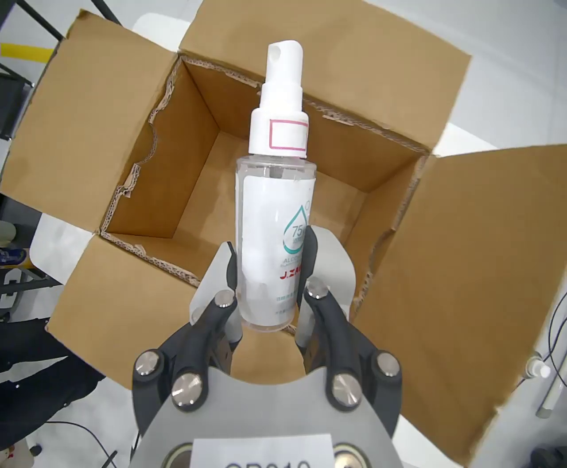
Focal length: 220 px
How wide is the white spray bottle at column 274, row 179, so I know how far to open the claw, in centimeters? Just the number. 3.5
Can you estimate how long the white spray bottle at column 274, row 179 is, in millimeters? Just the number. 137
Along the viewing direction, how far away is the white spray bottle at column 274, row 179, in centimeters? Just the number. 8.9
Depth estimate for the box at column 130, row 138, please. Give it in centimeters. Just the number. 23.4
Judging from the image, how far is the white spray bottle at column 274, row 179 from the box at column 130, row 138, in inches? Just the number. 9.1
